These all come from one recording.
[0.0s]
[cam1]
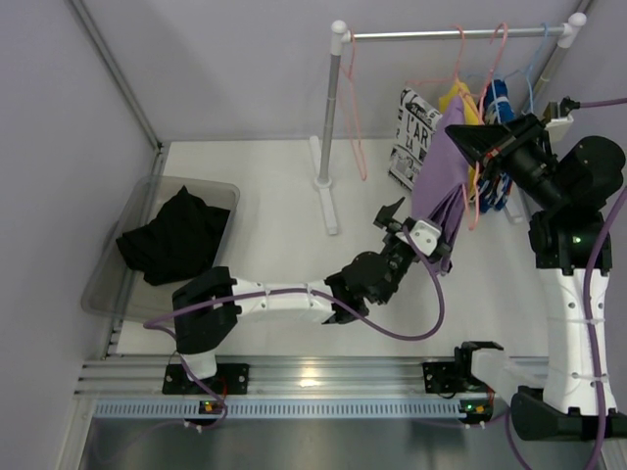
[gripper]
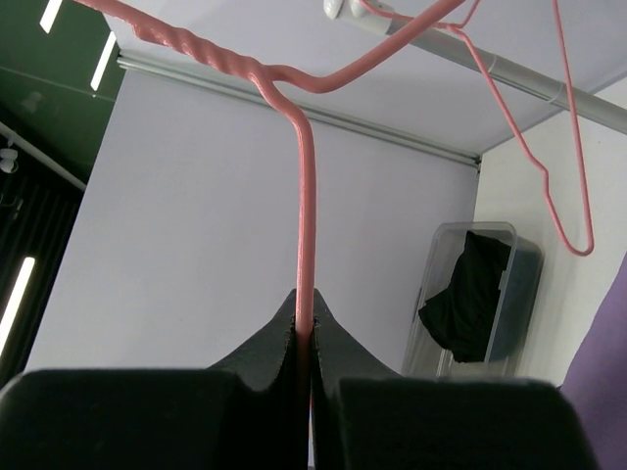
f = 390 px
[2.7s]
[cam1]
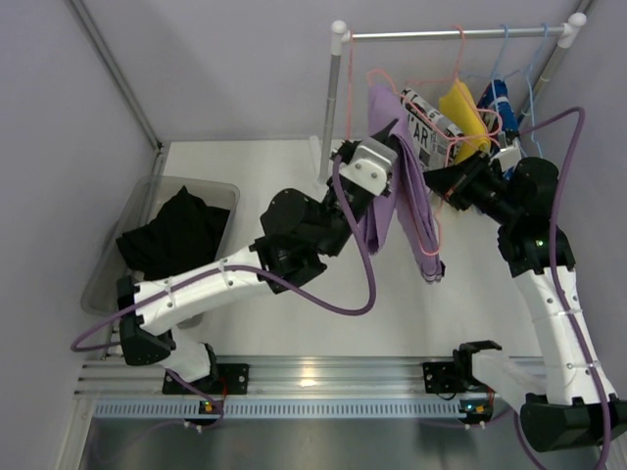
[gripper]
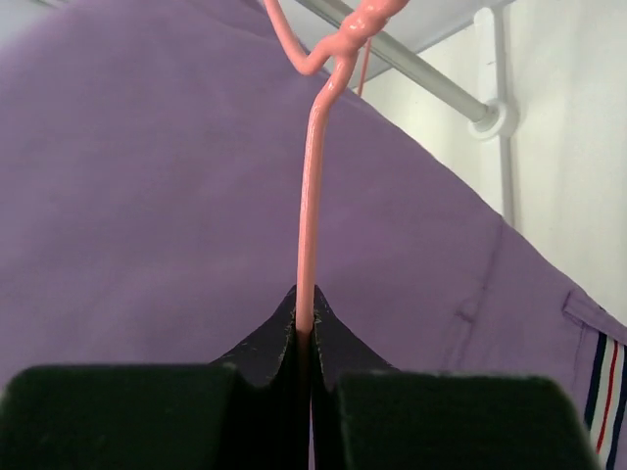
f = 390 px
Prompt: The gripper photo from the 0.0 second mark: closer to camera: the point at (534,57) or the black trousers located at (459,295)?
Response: the point at (534,57)

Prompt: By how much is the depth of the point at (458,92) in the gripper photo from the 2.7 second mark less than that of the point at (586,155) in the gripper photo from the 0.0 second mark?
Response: 20.7 centimeters

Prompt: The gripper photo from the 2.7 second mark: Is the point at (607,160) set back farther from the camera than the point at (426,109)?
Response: no

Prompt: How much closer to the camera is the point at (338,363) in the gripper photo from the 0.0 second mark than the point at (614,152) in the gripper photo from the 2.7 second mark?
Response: 31.4 centimeters

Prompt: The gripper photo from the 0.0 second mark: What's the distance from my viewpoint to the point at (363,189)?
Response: 100.2 centimeters

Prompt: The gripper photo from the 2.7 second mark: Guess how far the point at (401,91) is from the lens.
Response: 72.0 centimeters

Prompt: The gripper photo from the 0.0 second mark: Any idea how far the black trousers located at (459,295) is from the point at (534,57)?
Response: 46.4 centimeters

